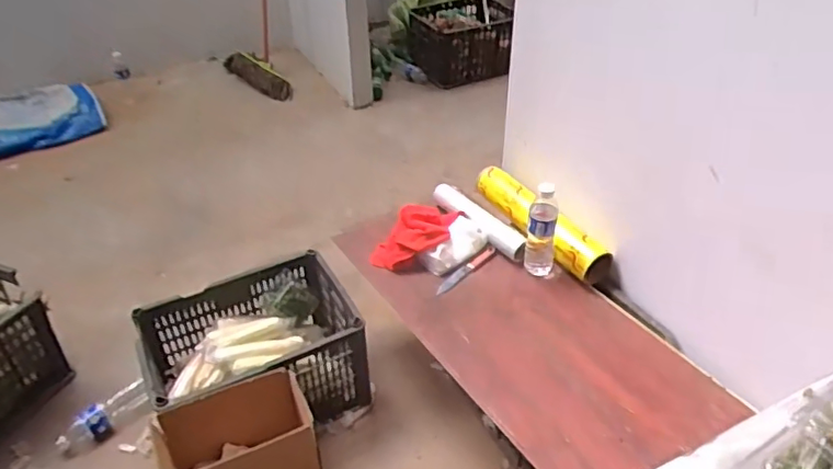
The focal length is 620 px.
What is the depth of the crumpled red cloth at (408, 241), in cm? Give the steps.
Edges: (370, 262), (458, 214)
Actual size across the view ≈ 23.9 cm
Size in pixels = √((458 − 370)² + (262 − 214)²) = 100 px
Distance = focal length × actual size / size in pixels = 620 × 23.9 / 100 = 148.2 cm
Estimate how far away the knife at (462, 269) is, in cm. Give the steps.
Edges: (436, 293), (495, 249)
Actual size across the view ≈ 16.9 cm
Size in pixels = √((495 − 436)² + (293 − 249)²) = 74 px
Distance = focal length × actual size / size in pixels = 620 × 16.9 / 74 = 141.6 cm
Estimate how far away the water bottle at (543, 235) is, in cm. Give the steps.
Edges: (545, 182), (537, 277)
Actual size across the view ≈ 20.6 cm
Size in pixels = √((545 − 537)² + (277 − 182)²) = 95 px
Distance = focal length × actual size / size in pixels = 620 × 20.6 / 95 = 134.4 cm
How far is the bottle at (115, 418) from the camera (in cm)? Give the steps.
Edges: (58, 451), (146, 387)
Actual size across the view ≈ 25.2 cm
Size in pixels = √((146 − 58)² + (451 − 387)²) = 109 px
Distance = focal length × actual size / size in pixels = 620 × 25.2 / 109 = 143.3 cm
